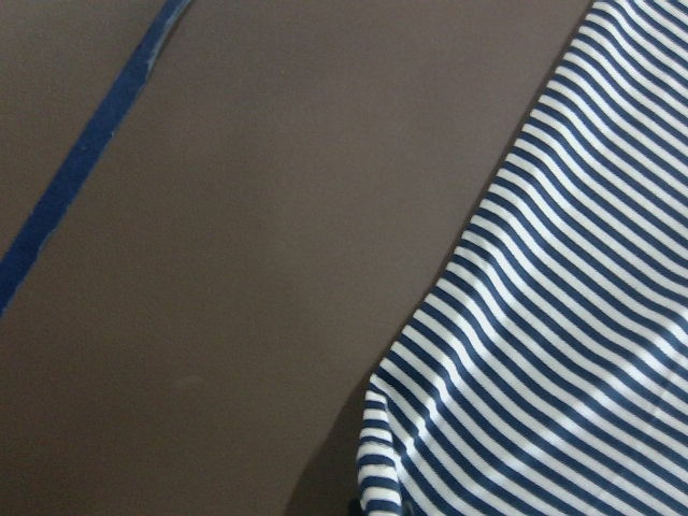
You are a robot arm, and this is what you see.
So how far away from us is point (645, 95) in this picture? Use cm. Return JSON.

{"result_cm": 19.7}

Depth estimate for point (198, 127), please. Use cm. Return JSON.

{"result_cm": 17.6}

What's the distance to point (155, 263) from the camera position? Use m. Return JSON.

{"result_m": 0.168}

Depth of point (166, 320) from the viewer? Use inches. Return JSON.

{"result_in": 6.5}

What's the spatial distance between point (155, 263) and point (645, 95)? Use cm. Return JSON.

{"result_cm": 19.6}

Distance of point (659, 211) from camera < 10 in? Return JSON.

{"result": true}

